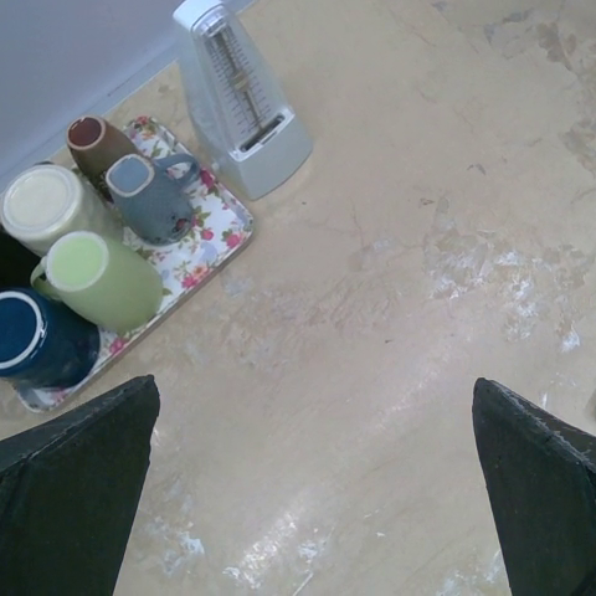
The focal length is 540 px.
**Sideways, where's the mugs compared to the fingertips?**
20.0 cm to the left

